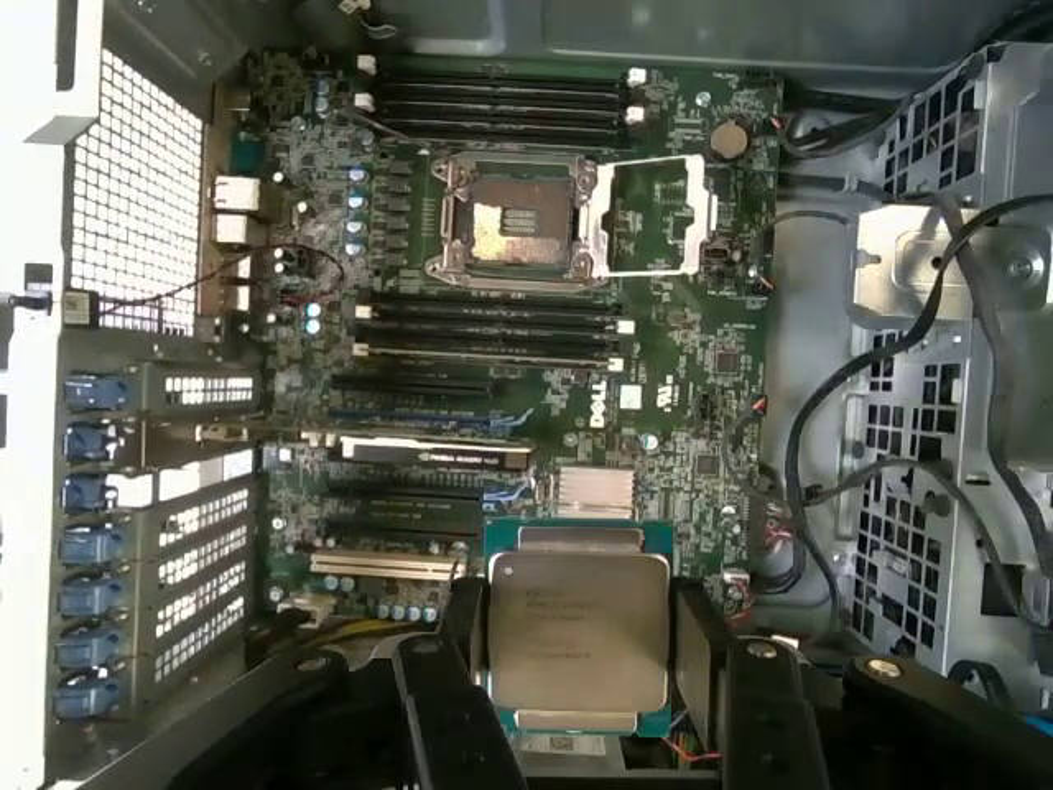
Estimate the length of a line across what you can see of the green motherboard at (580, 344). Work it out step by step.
Real size ≈ 28.7 cm
Endpoints: (260, 332), (763, 351)
Size in the image = √((763 - 260)² + (351 - 332)²) = 503 px
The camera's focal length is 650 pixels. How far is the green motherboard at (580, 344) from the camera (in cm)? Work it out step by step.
Distance from the camera = focal length × real size / size in the image = 650 × 28.7 / 503 = 37.1 cm
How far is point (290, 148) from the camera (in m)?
0.37
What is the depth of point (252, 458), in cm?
37.1
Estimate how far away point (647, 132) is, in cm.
36.5
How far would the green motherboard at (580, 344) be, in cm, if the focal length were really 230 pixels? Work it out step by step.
Distance from the camera = focal length × real size / size in the image = 230 × 28.7 / 503 = 13.1 cm
